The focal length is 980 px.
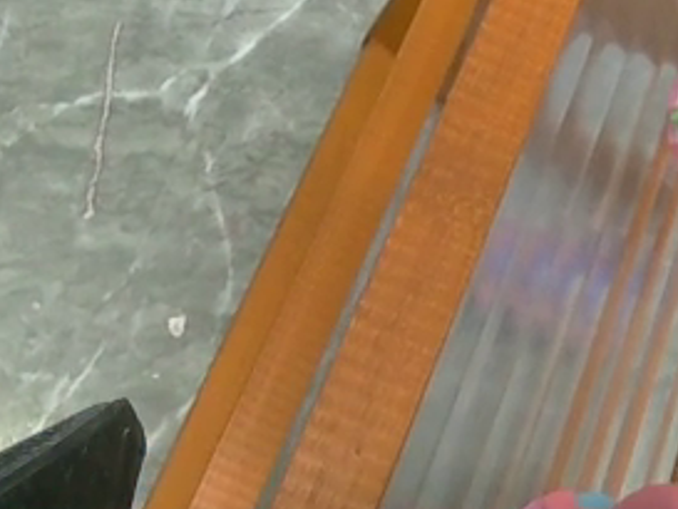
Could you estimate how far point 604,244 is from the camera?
236mm

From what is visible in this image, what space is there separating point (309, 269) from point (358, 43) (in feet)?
0.805

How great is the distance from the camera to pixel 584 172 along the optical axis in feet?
0.772

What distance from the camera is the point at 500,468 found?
213 millimetres

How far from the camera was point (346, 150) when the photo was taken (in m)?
0.508

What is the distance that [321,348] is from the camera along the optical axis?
1.099 feet

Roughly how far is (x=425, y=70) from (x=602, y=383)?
0.179m

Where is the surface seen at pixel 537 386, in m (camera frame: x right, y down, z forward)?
(0.046, 0.031, 0.222)

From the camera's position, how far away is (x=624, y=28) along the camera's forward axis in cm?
24.6

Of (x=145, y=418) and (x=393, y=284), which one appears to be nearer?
(x=393, y=284)

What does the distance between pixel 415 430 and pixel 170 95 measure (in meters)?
0.347

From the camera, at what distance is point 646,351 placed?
0.231 meters

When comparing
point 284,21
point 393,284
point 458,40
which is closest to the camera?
point 393,284

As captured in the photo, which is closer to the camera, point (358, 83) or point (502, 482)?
point (502, 482)

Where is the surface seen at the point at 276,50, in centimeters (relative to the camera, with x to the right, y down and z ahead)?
(-3.2, -10.9, 53.8)

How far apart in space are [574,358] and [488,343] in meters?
0.026

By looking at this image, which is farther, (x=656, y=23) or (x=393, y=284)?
(x=656, y=23)

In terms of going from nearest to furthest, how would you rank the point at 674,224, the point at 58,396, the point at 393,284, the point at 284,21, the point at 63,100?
the point at 393,284
the point at 674,224
the point at 58,396
the point at 63,100
the point at 284,21

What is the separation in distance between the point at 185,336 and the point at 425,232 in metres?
0.293

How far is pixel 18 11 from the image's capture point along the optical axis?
50.3 cm

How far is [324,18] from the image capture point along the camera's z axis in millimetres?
551

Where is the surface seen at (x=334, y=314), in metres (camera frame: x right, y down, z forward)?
(-0.001, 0.021, 0.338)

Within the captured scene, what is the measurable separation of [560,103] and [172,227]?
298 mm
